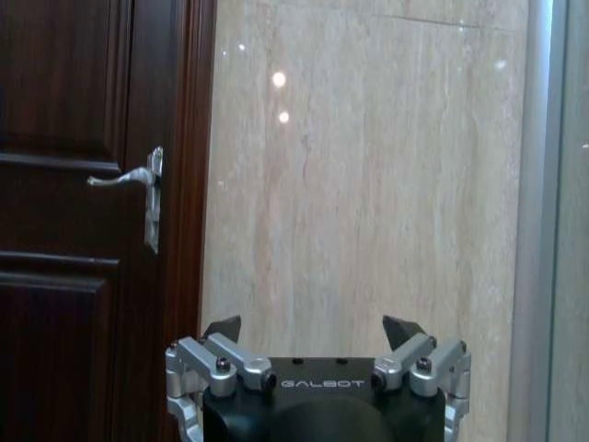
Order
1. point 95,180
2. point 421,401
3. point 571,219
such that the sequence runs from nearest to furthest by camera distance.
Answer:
point 421,401 < point 571,219 < point 95,180

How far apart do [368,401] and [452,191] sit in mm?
427

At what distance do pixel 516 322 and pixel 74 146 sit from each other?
31.61 inches

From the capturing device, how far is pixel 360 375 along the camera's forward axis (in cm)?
13.1

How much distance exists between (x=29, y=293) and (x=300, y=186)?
0.530 m

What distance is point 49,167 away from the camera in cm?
55.2

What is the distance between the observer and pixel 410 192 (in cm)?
47.2

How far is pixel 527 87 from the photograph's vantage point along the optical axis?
0.475 metres

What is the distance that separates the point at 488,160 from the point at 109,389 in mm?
732

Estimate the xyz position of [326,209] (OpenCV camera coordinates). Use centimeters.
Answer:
(4.4, -1.7, 46.7)

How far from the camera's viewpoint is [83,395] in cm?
55.2

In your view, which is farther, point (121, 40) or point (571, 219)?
point (121, 40)

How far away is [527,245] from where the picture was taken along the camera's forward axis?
1.522ft

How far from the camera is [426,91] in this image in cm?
47.4

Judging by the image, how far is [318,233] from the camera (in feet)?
1.530

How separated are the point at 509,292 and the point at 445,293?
0.104 metres

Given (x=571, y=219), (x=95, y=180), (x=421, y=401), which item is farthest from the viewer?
(x=95, y=180)

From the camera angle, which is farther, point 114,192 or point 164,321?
point 114,192

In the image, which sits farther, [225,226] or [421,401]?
[225,226]

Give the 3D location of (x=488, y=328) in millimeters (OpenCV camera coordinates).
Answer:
(304, 125, 473)

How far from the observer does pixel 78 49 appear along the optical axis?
55.6cm

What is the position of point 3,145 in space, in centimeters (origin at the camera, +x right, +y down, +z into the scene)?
(-54.8, -10.8, 55.2)

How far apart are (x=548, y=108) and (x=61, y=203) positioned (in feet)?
2.748
